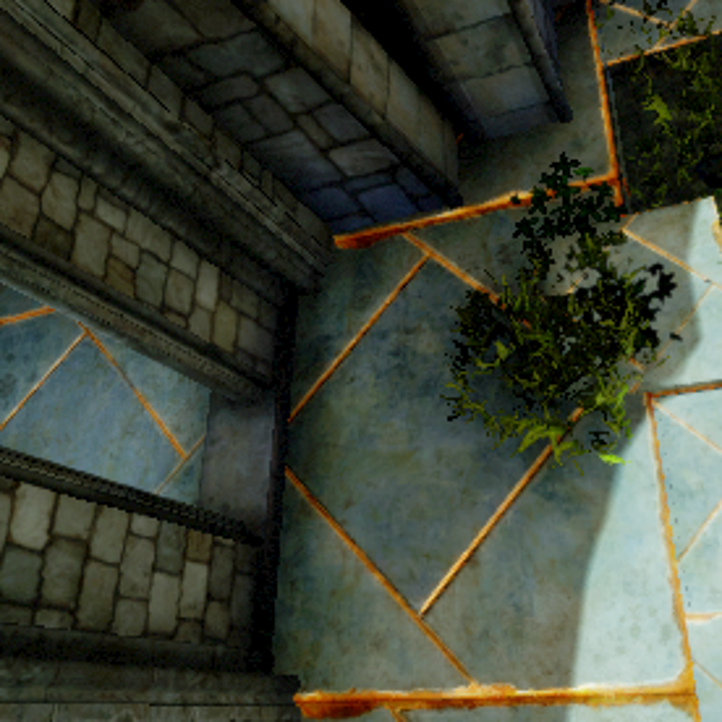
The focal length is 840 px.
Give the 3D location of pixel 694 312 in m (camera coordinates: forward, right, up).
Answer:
(4.40, 1.80, 0.28)

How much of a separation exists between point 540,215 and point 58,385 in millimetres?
3785

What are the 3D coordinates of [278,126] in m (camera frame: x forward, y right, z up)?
(4.67, -0.46, 1.35)

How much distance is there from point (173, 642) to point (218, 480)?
1.23 m

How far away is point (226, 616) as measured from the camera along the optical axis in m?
4.70

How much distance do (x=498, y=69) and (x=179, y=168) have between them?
1987mm

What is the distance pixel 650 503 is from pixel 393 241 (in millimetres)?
2319

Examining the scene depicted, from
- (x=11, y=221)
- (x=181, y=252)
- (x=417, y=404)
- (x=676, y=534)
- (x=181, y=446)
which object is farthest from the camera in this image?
(x=181, y=446)

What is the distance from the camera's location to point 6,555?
354cm

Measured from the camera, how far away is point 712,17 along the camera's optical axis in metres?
4.98

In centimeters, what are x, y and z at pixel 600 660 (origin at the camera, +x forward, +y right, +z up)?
(413, 114, -137)

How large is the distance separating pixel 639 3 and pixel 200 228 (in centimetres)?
331

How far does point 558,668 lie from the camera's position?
13.8ft

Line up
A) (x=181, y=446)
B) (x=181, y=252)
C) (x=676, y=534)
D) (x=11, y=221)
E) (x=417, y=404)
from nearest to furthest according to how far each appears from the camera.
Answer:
(x=11, y=221), (x=676, y=534), (x=181, y=252), (x=417, y=404), (x=181, y=446)

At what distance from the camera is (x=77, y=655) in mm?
3741

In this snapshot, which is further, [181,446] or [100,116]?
[181,446]

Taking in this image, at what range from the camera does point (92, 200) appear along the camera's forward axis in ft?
13.6

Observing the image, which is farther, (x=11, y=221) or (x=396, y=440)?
(x=396, y=440)

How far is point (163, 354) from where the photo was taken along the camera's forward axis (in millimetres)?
4658

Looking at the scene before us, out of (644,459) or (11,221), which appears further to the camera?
(644,459)

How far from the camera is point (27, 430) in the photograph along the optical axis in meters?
6.50

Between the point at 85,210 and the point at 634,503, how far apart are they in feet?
10.1

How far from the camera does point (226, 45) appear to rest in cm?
406
